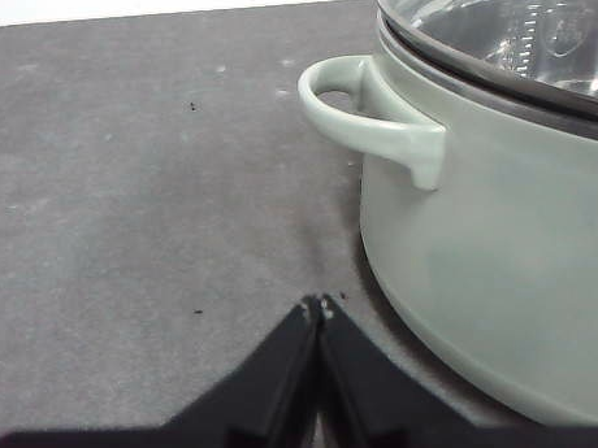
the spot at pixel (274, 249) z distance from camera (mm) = 341
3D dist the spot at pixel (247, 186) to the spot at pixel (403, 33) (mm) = 207
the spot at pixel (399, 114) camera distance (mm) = 209
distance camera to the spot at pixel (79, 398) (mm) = 267
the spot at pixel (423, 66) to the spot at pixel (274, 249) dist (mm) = 169
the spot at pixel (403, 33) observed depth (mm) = 208
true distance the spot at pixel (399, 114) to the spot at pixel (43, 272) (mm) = 228
